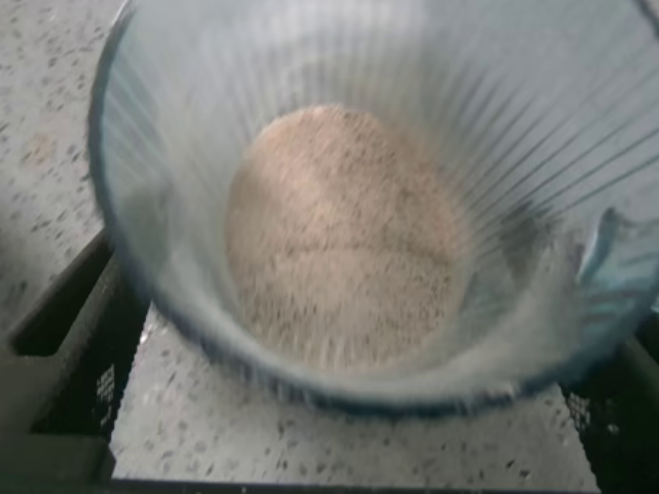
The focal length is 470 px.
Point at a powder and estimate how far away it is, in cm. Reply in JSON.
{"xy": [341, 240], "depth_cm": 16.8}
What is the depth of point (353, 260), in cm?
16.7
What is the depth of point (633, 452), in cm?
7.5
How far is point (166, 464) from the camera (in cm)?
15.0
